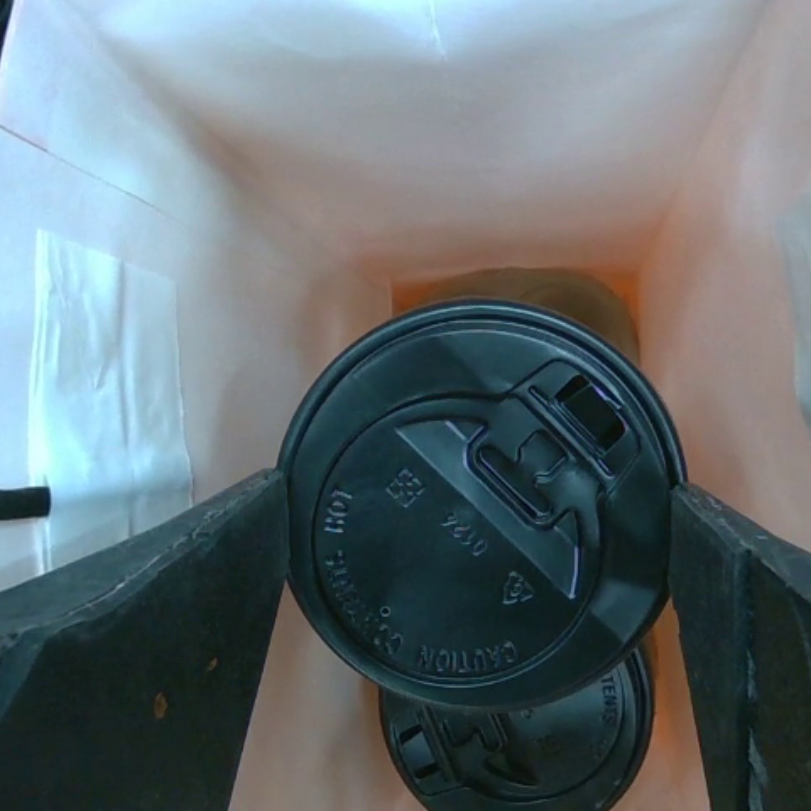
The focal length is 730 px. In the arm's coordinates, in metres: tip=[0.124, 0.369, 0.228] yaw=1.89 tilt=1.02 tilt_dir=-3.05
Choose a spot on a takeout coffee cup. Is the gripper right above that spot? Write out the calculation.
Takeout coffee cup: at (472, 509)
Spot straight below the gripper: (475, 488)
Gap right in the image ≈ -0.002 m
Gap up in the image ≈ -0.003 m
Image right, in the arm's axes = (cos(yaw), sin(yaw)) = (cos(1.89), sin(1.89)) = (-0.314, 0.949)
Image up, in the arm's axes = (-sin(yaw), cos(yaw)) = (-0.949, -0.314)
Move = gap right × image right + gap up × image up = -0.002 × (-0.314, 0.949) + (-0.003) × (-0.949, -0.314) = (0.003, -0.001) m
New position = tip + move = (0.124, 0.369) + (0.003, -0.001) = (0.127, 0.368) m
Distance to move = √(0.003² + (-0.001)²) = 0.003 m
Lined up (within 0.02 m)? 0.003 < 0.02, so yes
